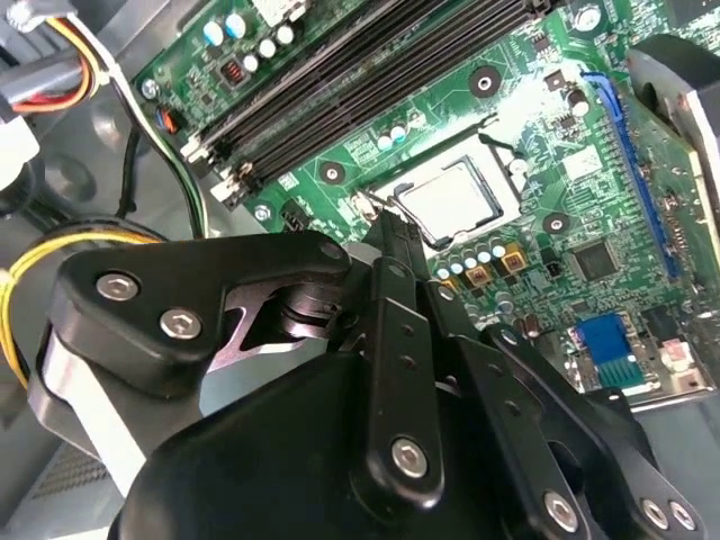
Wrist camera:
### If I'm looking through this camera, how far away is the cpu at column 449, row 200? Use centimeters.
20.3 centimetres

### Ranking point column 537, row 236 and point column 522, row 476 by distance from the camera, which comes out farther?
point column 537, row 236

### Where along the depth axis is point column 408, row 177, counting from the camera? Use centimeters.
20.0 centimetres

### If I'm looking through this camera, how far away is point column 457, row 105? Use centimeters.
18.2 centimetres

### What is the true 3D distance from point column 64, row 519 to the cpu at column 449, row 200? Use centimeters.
19.2 centimetres

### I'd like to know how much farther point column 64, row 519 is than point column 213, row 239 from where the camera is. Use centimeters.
5.4 centimetres

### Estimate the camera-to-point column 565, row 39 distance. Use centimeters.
16.2 centimetres

